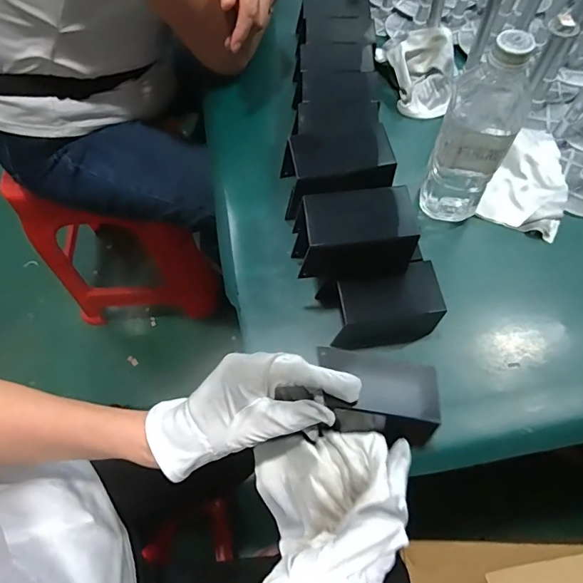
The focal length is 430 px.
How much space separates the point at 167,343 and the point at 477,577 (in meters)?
0.894

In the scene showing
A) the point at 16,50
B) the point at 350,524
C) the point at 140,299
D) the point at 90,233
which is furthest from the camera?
the point at 90,233

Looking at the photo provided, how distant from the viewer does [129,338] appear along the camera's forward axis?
1.218m

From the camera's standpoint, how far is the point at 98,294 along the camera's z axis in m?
1.131

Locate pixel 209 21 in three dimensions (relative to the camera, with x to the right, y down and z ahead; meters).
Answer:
(-0.100, -0.333, 0.525)

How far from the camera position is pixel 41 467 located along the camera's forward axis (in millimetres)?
413

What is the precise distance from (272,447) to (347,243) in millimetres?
197

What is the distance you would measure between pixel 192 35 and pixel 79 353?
0.931m

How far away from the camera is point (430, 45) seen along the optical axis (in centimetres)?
55.2

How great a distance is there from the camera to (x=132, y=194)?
693mm

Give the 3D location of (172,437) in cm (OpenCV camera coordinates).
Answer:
(-9.4, 11.6, 33.8)

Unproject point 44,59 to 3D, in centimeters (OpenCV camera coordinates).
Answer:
(-34.2, -32.1, 59.1)

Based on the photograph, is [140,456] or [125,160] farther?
[125,160]

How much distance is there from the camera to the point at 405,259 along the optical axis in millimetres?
382

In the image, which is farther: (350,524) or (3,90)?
(3,90)

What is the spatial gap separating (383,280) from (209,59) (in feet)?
1.355

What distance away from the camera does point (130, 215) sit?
73.5 cm

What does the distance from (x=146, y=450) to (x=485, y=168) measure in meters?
0.398

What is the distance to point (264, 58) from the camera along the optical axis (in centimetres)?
63.5

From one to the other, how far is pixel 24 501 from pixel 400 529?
1.081 feet

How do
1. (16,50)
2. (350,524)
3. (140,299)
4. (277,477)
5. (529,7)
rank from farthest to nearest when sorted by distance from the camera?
1. (140,299)
2. (16,50)
3. (529,7)
4. (277,477)
5. (350,524)

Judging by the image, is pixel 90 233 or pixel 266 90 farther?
pixel 90 233

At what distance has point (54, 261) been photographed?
1030mm
